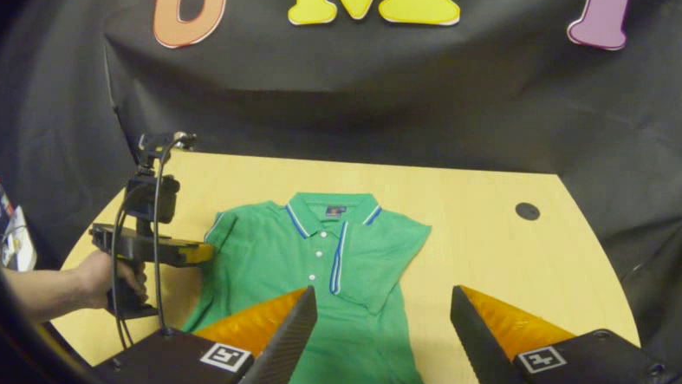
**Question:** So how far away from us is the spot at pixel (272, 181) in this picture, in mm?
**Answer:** 592 mm.

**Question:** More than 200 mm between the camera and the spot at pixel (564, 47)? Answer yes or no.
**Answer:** Yes.

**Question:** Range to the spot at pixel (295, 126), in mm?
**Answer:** 657 mm.

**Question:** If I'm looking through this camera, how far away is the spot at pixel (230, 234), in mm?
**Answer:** 456 mm.

